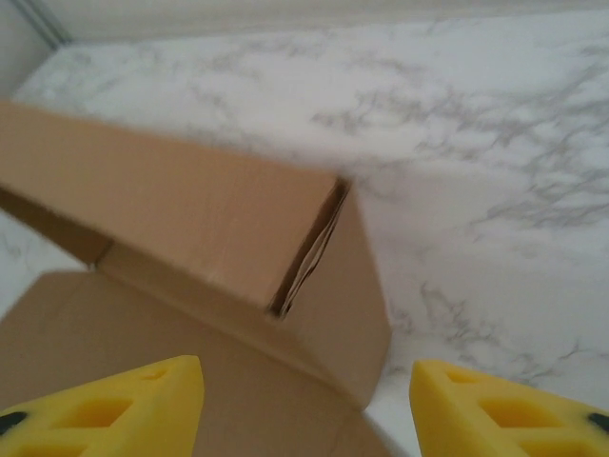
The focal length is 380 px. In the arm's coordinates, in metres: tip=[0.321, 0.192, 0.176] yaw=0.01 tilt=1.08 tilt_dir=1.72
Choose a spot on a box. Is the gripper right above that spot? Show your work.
Box: at (191, 210)
Spot straight below the gripper: (376, 449)
Gap right in the image ≈ -0.042 m
Gap up in the image ≈ 0.058 m
Image right, in the arm's axes = (cos(yaw), sin(yaw)) = (cos(0.01), sin(0.01)) = (1.000, 0.010)
Image up, in the arm's axes = (-sin(yaw), cos(yaw)) = (-0.010, 1.000)
Move = gap right * image right + gap up * image up = -0.042 * (1.000, 0.010) + 0.058 * (-0.010, 1.000) = (-0.043, 0.058) m
New position = tip + move = (0.321, 0.192) + (-0.043, 0.058) = (0.278, 0.250) m
Distance to move = sqrt((-0.043)^2 + 0.058^2) = 0.072 m
Lined up (within 0.02 m)? 0.072 >= 0.02, so no
